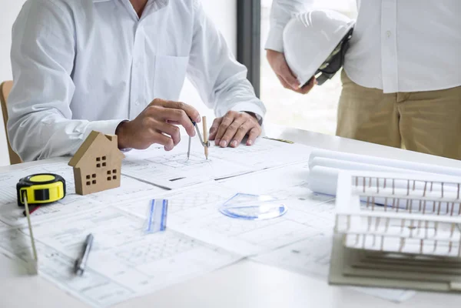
Prompt: I want to know how far the yellow tape measure at pixel <41, 189> is from the camera. Report lengths in cm.
Response: 143

Prompt: The black pen at pixel <84, 256>: less than 70 cm from camera?
Response: No.

Prompt: Estimate the distance between the camera and the wooden house model at pixel <97, 164>. Report lengths in cm.
Response: 153

Prompt: Compare the depth of the drafting compass at pixel <201, 140> and the surface at <106, 204>. Which is farther?
Response: drafting compass at pixel <201, 140>

Prompt: What's the range from the camera to the surface at <145, 38> in cm?
Response: 214

Prompt: What's the distance to the surface at <422, 4> from the camera position in cm?
Response: 214

Prompt: What's the range from the camera to the surface at <71, 229> in cm?
Response: 134

Prompt: How far is the drafting compass at pixel <201, 140> from the wooden house model at pixel <97, 164> in cm?
Response: 36

